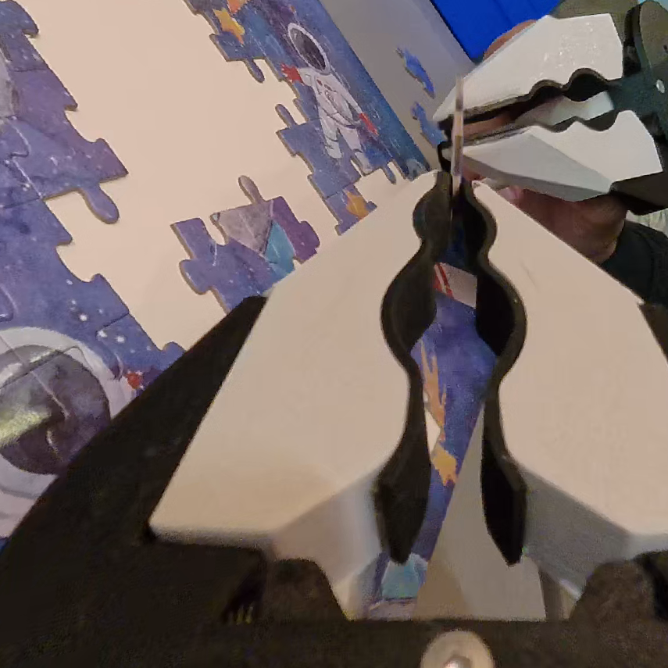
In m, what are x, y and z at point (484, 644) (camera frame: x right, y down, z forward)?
(0.014, 0.025, 0.055)

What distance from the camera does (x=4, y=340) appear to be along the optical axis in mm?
136

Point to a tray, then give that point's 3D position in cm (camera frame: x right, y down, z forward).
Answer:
(139, 77), at (-5.5, -7.9, 19.7)

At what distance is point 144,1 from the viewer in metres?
0.215

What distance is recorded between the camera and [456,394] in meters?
0.258

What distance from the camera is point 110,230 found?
16.5cm

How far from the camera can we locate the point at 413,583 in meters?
0.191

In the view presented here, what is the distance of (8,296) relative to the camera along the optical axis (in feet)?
0.460

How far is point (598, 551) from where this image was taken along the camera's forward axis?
0.066 metres

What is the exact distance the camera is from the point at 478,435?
0.843 feet
